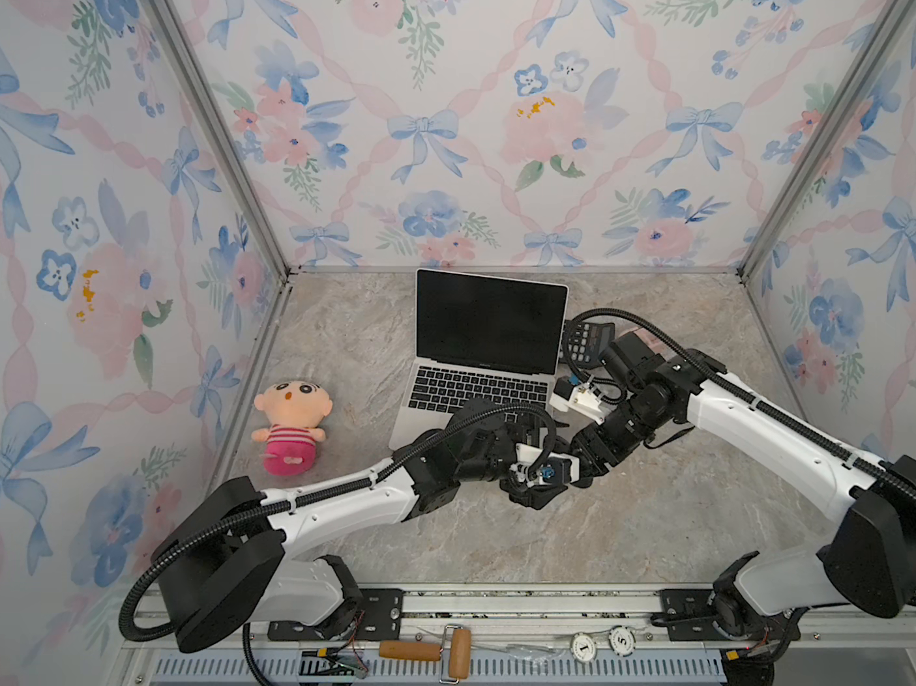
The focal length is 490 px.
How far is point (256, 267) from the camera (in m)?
1.160
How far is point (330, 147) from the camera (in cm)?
100.7
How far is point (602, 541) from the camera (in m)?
0.830
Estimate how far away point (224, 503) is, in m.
0.450
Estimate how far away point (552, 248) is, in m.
1.224
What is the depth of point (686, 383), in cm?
57.0
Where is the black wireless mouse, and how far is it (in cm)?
(535, 496), 69.6 cm
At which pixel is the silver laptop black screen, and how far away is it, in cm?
(506, 358), 103.7 cm
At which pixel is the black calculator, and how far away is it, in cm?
(587, 340), 106.1 cm
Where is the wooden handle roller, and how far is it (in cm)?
(456, 643), 71.5 cm
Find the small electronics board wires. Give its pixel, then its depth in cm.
(343, 657), 72.9 cm
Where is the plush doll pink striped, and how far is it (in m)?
(295, 412), 0.898 m
